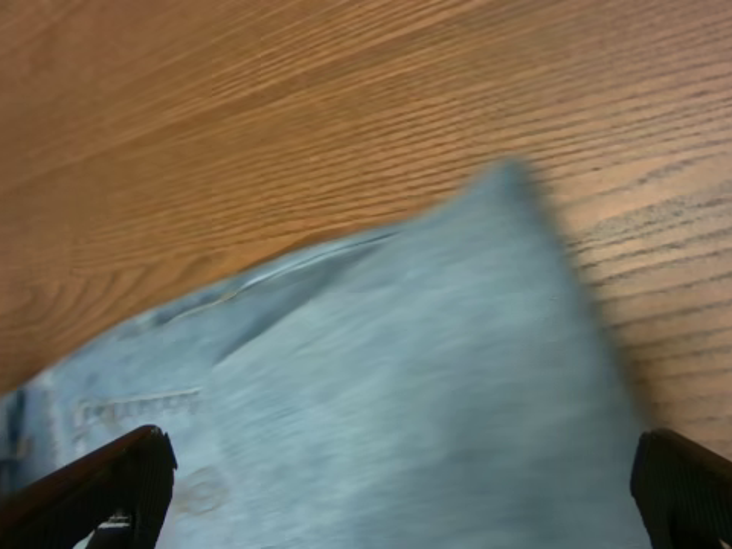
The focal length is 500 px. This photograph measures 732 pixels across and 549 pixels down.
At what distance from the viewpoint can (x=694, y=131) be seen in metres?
0.18

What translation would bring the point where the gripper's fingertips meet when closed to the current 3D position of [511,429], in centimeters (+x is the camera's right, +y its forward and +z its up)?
(5.7, 11.7, -3.3)

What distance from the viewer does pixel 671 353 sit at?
0.18 meters

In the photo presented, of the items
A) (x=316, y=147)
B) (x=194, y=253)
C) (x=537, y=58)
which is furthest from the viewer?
(x=194, y=253)

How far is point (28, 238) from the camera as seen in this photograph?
1.327ft

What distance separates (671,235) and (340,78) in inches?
7.18

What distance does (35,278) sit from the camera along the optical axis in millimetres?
396

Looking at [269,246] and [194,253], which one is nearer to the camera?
[269,246]

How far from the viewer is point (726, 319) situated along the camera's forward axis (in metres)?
0.17

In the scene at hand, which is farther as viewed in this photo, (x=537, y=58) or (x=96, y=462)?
(x=537, y=58)

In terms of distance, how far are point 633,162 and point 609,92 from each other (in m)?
0.03

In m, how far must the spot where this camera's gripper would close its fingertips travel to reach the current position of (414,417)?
0.14

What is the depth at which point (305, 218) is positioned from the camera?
27.4cm

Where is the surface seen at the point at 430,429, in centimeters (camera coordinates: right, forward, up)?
(3.1, 23.0, -7.2)

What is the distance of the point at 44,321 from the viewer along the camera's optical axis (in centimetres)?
38.6

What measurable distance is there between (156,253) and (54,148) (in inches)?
5.83

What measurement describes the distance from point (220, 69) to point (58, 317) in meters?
0.22

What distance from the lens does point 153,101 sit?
0.34 metres

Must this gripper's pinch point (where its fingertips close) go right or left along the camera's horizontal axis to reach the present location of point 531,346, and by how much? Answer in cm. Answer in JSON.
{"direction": "right", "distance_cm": 6.5}

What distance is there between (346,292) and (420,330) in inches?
1.76

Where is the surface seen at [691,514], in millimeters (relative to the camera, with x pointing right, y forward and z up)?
(52, 74, -38)

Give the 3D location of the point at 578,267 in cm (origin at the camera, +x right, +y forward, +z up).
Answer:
(9.0, 20.3, 0.3)

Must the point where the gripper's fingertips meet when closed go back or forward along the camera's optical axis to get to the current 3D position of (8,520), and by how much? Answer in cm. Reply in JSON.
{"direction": "back", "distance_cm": 3.1}

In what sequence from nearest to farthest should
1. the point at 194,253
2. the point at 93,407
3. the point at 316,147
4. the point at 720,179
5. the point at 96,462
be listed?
the point at 96,462
the point at 720,179
the point at 316,147
the point at 194,253
the point at 93,407

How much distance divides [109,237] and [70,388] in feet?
0.36

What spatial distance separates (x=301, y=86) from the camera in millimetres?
282

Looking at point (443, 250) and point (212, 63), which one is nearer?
point (443, 250)
